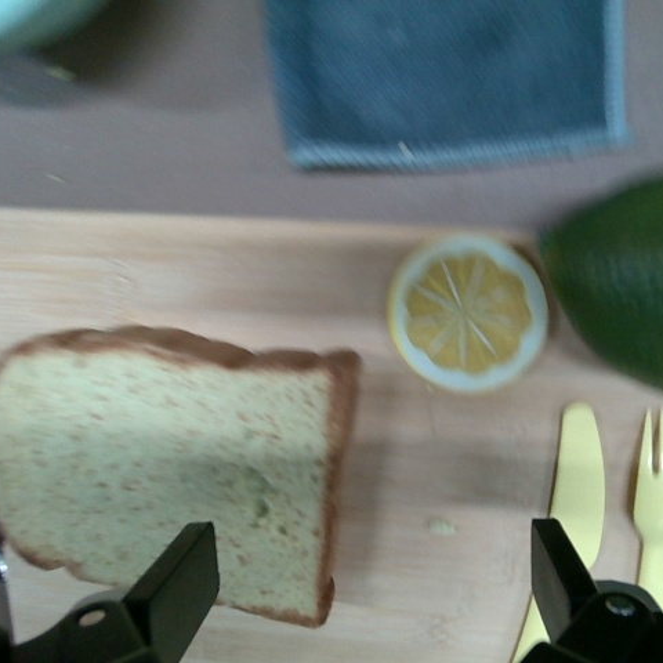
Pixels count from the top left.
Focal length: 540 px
breadth of the lemon slice = 5.9 cm
the lemon slice z distance from camera = 19.8 cm
